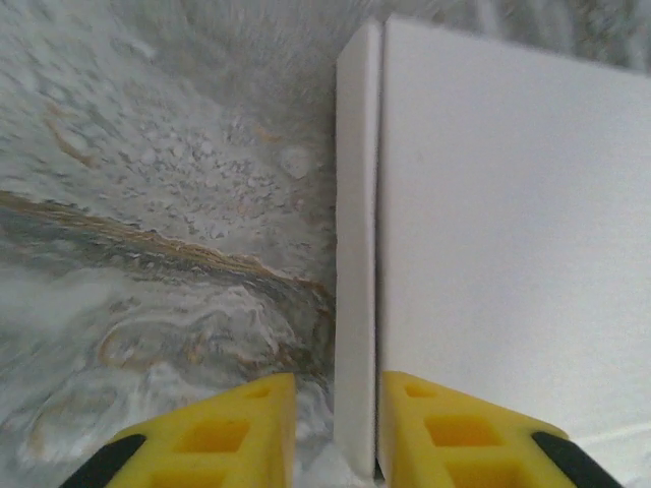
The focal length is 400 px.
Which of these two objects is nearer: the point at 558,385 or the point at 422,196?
the point at 422,196

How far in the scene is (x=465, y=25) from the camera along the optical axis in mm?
165

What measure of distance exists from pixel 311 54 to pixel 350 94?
0.02 meters

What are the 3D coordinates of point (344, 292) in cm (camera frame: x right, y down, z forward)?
(0.4, 1.5, 12.6)

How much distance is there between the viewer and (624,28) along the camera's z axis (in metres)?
0.24

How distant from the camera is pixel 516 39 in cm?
18.5

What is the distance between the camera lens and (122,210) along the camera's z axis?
105 mm

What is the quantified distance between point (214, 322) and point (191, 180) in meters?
0.04

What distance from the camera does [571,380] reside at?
0.16m

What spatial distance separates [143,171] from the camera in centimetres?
10.6

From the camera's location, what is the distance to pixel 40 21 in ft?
0.29

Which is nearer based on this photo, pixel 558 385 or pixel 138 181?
pixel 138 181

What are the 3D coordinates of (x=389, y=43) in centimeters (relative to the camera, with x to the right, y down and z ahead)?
(1.6, -5.5, 10.9)

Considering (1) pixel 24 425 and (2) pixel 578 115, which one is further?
(2) pixel 578 115

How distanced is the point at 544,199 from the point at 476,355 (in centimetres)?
6.0

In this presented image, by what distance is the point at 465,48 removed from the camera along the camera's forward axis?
0.12 meters

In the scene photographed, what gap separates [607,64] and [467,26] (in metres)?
0.13

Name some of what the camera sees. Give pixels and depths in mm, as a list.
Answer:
- box (509, 203): 132 mm
